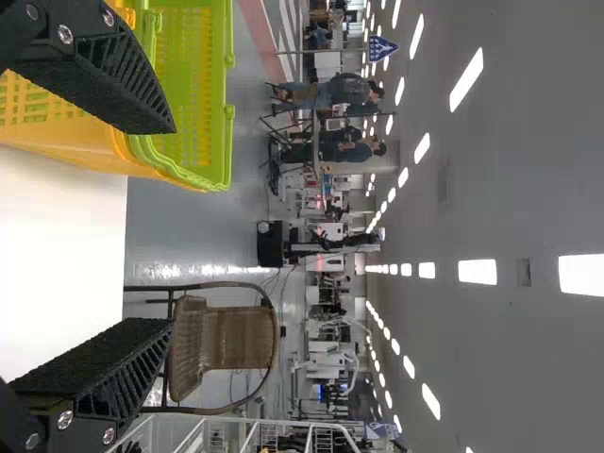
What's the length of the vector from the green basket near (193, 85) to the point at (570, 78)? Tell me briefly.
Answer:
The distance of the green basket near (193, 85) from the point at (570, 78) is about 3083 millimetres.
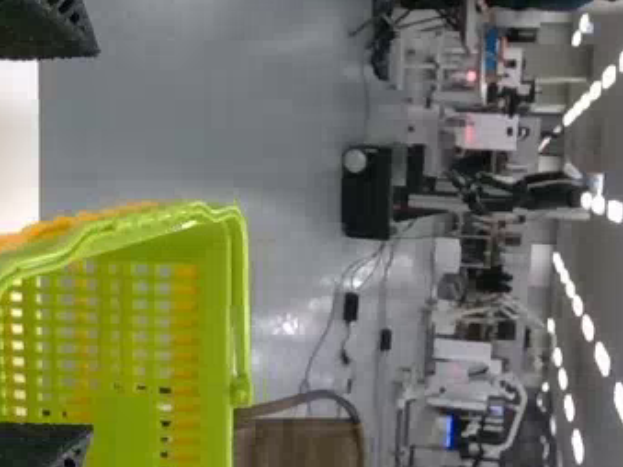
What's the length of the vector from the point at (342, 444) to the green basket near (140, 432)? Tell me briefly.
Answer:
The distance of the point at (342, 444) from the green basket near (140, 432) is about 1547 millimetres.
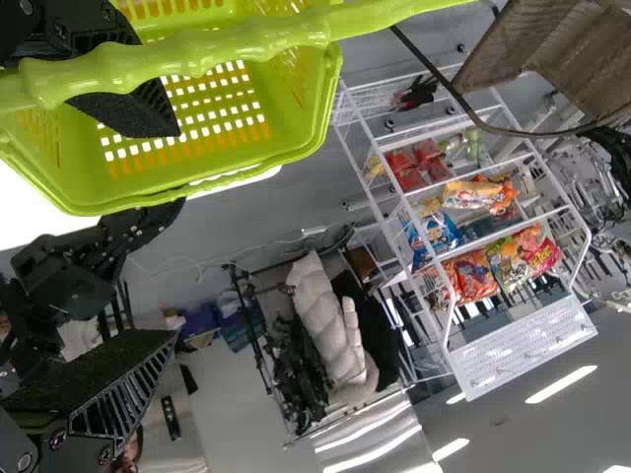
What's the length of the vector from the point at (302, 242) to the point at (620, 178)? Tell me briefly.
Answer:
The distance of the point at (302, 242) from the point at (620, 178) is about 2827 millimetres.
